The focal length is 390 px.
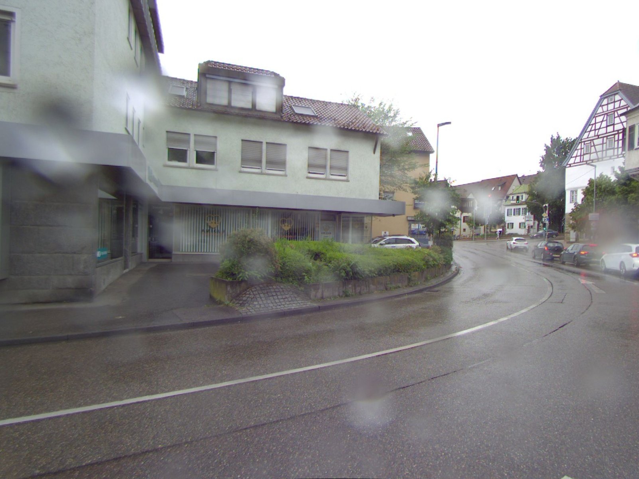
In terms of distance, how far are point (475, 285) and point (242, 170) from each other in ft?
37.9

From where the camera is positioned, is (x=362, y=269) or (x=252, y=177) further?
(x=252, y=177)

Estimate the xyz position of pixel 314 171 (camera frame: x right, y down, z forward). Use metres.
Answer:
(-0.25, -3.32, 20.03)

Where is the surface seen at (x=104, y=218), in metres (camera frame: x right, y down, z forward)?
(-9.10, -0.88, 17.29)

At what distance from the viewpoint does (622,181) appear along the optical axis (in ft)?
108

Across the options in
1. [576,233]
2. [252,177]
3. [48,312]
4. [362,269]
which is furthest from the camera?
[576,233]

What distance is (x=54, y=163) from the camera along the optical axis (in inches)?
346

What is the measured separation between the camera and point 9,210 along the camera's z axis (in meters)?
8.54

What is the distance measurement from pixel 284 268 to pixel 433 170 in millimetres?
12278

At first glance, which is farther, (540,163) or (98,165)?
(540,163)

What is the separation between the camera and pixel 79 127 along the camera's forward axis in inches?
329

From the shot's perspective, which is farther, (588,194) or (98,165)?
(588,194)

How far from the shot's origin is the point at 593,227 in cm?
3914

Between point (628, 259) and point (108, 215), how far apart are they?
22856 mm

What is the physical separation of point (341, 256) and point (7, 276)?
7.68m

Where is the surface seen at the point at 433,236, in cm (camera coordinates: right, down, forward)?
(643, -17, 2186)

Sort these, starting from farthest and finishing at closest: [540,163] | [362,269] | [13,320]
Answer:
[540,163] → [362,269] → [13,320]

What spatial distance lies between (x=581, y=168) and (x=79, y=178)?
57902 mm

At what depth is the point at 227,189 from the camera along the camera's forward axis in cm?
1783

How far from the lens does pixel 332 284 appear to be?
424 inches

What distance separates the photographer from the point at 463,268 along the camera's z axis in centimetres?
1999

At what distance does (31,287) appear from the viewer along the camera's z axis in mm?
8726

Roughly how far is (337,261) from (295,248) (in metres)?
1.28
